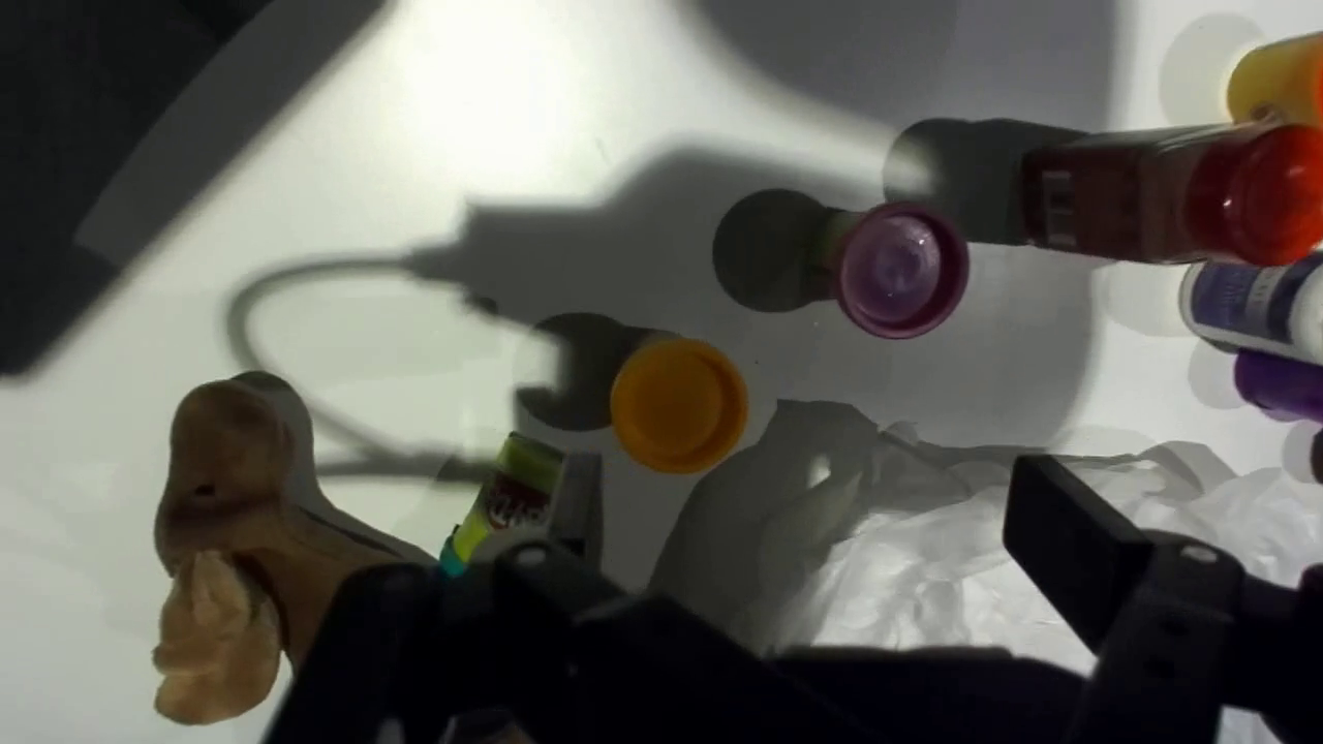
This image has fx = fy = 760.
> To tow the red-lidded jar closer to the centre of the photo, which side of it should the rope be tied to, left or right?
left
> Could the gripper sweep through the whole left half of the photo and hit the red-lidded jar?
no
